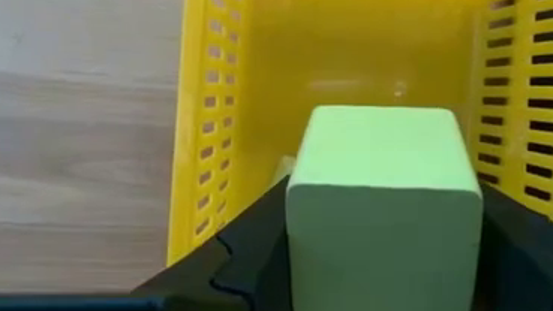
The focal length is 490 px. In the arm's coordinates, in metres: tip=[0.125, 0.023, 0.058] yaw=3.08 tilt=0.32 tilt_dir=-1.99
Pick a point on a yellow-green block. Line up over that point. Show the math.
Yellow-green block: pixel (382, 216)
Going straight down, the gripper lands at: (379, 193)
Error right in the image ≈ -0.007 m
Error up in the image ≈ 0.005 m, ignoring height (the point only appears below the landing spot because of the viewpoint)
Image right, in the arm's axes = (cos(yaw), sin(yaw)) = (cos(3.08), sin(3.08)) = (-0.998, 0.062)
Image up, in the arm's axes = (-sin(yaw), cos(yaw)) = (-0.062, -0.998)
Move = error right × image right + error up × image up = -0.007 × (-0.998, 0.062) + 0.005 × (-0.062, -0.998) = (0.007, -0.005) m
Target = tip + move = (0.125, 0.023) + (0.007, -0.005) = (0.132, 0.018) m
Distance to move = √(0.007² + (-0.005)²) = 0.009 m
Lined up before the move (within 0.02 m)? 0.009 < 0.02, so yes
